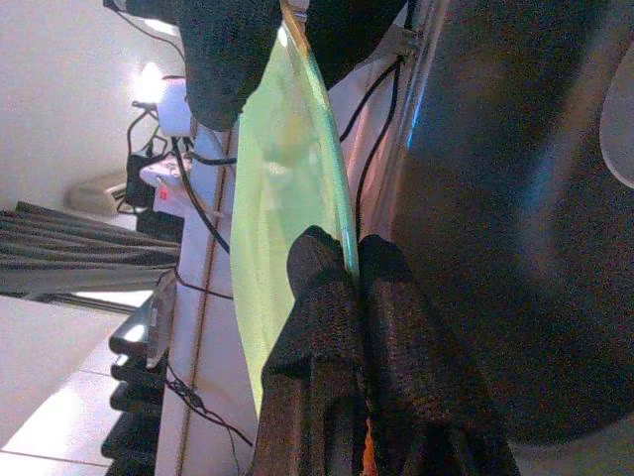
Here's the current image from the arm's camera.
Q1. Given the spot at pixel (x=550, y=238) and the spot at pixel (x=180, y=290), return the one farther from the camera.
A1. The spot at pixel (x=180, y=290)

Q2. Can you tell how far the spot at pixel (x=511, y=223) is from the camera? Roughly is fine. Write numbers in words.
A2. Thirty-nine centimetres

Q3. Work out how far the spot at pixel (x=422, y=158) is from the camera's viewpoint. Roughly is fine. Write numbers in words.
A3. Forty centimetres

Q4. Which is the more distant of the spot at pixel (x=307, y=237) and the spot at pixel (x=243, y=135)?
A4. The spot at pixel (x=243, y=135)

